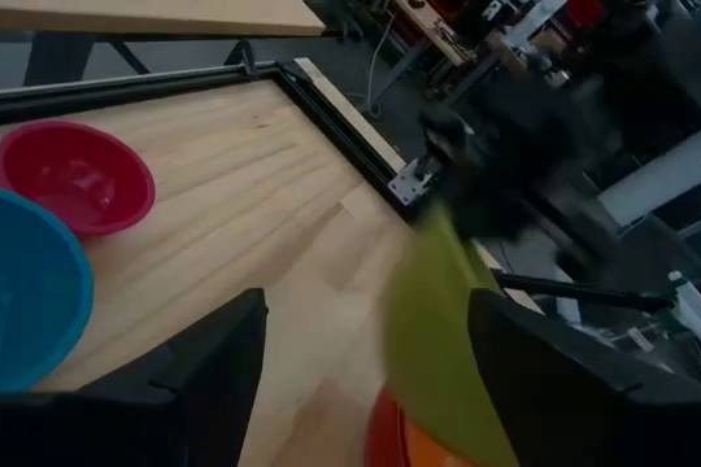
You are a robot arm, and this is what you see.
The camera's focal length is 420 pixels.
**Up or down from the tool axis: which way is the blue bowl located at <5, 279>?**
down

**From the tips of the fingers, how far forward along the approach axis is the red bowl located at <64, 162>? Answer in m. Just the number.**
0.273

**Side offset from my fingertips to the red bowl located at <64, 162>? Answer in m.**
left: 0.253

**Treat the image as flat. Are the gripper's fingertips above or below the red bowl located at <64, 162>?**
below

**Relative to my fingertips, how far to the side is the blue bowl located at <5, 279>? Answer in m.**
left: 0.245

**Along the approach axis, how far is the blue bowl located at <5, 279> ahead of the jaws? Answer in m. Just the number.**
0.169

